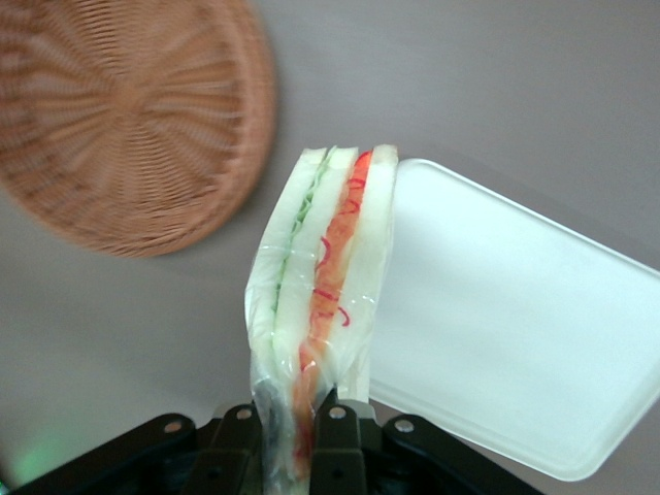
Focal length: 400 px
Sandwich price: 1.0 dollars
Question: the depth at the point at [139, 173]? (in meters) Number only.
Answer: 0.407

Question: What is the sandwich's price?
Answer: 1.0 dollars

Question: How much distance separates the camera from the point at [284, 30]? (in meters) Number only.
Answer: 0.373

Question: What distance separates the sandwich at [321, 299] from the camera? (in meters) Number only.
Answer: 0.144

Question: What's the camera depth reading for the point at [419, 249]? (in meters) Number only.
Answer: 0.421

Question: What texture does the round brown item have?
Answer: It has a woven wicker texture with strands radiating from the centre.

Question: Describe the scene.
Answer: A black gripper holds a sandwich in clear plastic wrapping above a grey surface. A round woven wicker item is at the upper left, and a white rectangular tray is on the right.

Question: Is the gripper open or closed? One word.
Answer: Closed

